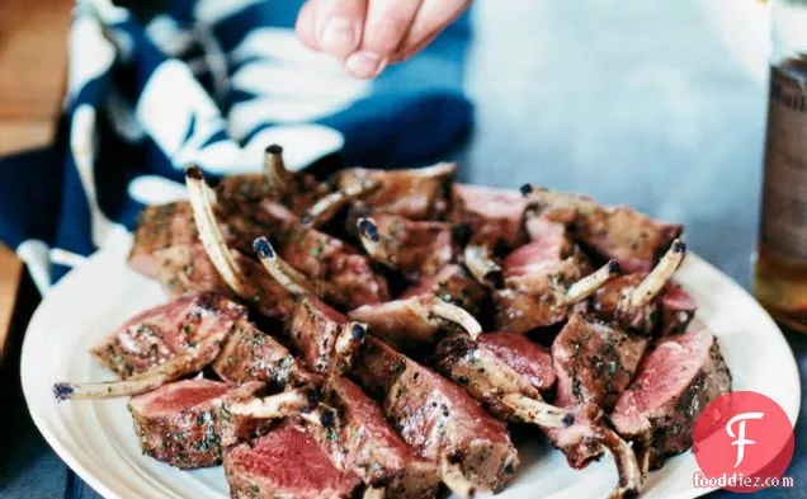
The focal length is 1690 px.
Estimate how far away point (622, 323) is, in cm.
68.6
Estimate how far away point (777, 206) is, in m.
0.741
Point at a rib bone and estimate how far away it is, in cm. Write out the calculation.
Position in the image: (145, 377)
Edge pixels: (57, 399), (217, 354)
Size in the image = √((217 − 57)² + (399 − 354)²) = 166 px
Real size ≈ 6.5 cm
Distance from the camera = focal length × real size ÷ size in the image = 1690 × 6.5 ÷ 166 = 66.2 cm
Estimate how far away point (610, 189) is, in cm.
90.7
